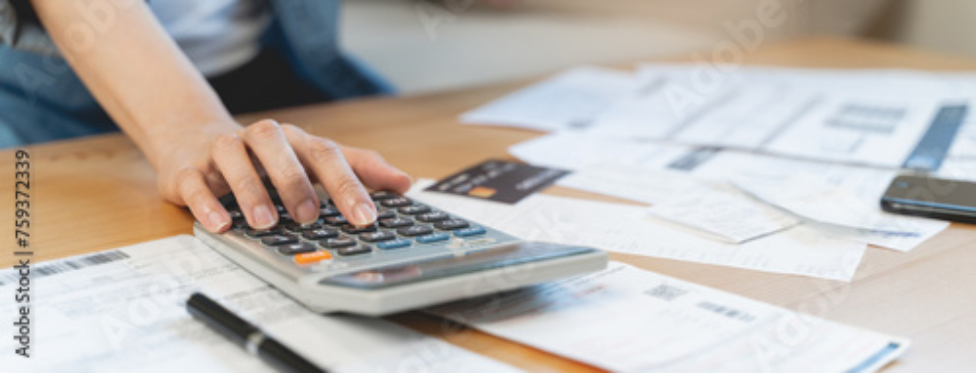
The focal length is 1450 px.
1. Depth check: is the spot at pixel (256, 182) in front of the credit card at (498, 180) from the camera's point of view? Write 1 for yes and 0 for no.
1
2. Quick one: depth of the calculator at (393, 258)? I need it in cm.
56.2
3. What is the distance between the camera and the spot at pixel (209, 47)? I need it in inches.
38.4
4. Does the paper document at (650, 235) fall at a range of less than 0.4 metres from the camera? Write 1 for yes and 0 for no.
0
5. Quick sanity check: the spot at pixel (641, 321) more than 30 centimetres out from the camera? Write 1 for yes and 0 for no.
1
